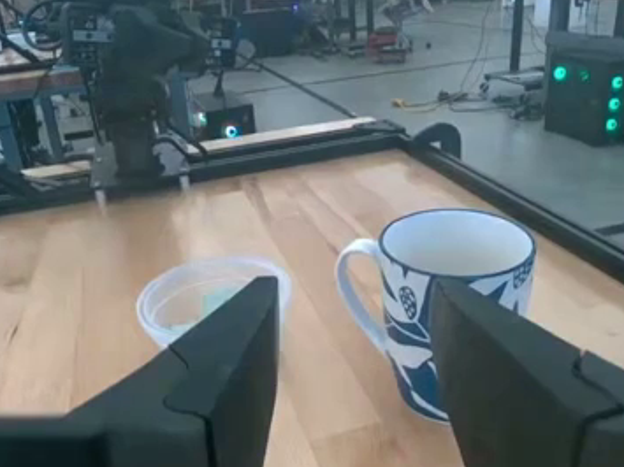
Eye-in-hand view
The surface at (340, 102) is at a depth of 154.3 inches.
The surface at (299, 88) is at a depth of 173.1 inches.
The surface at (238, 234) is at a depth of 24.0 inches.
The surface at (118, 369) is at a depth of 16.1 inches.
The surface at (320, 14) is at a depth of 192.2 inches.
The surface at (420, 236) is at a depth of 14.1 inches.
